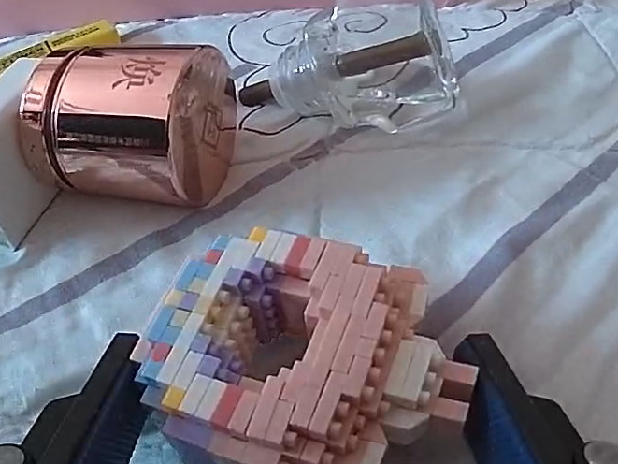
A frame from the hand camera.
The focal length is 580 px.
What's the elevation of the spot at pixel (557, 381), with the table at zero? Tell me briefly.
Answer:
Relative to the table, the height of the spot at pixel (557, 381) is 0.0 in.
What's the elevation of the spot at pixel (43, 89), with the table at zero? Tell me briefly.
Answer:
Measured up from the table, the spot at pixel (43, 89) is at 1.4 in.
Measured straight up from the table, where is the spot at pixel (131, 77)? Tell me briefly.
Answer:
Relative to the table, the height of the spot at pixel (131, 77) is 1.5 in.
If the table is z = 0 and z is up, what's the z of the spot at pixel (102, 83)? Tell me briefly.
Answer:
The spot at pixel (102, 83) is 1.5 in above the table.
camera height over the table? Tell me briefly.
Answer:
The camera is 4.3 in above the table.
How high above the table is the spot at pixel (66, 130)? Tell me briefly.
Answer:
Relative to the table, the height of the spot at pixel (66, 130) is 1.1 in.
